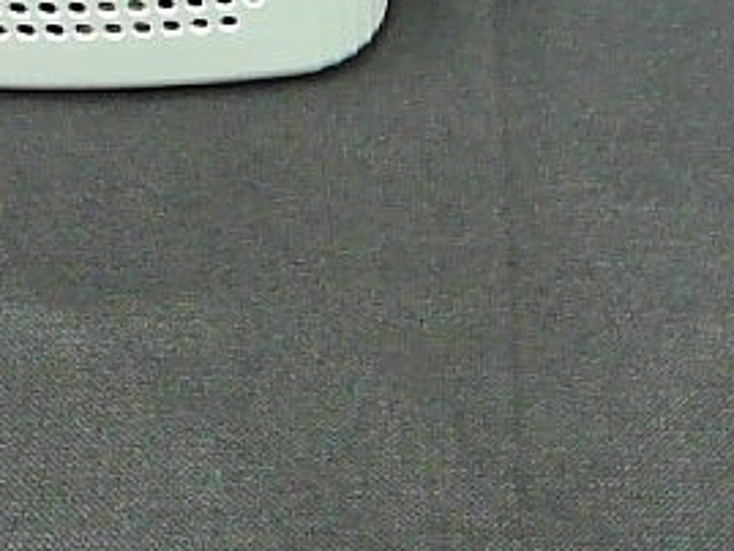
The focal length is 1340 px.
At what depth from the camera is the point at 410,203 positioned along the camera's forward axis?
0.447 metres

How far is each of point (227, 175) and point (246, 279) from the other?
0.153 feet

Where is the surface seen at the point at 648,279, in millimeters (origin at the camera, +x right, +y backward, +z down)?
(89, -422, 1)

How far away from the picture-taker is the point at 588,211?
0.442 metres

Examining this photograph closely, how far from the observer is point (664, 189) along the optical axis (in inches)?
17.61

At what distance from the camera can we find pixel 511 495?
37.4 centimetres

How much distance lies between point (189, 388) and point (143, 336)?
0.083ft

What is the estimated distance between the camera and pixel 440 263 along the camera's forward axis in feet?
1.411

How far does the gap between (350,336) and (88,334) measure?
0.079 m

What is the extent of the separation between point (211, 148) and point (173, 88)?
0.111 feet

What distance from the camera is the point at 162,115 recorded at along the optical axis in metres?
0.478

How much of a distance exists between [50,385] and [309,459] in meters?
0.081

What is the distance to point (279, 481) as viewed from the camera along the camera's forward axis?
1.248ft

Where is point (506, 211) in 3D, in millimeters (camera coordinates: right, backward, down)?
(46, -444, -21)

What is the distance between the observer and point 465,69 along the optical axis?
488 mm

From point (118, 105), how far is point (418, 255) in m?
0.126

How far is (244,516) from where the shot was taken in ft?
1.227

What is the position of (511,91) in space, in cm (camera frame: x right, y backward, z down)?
(5.2, -48.0, -6.6)
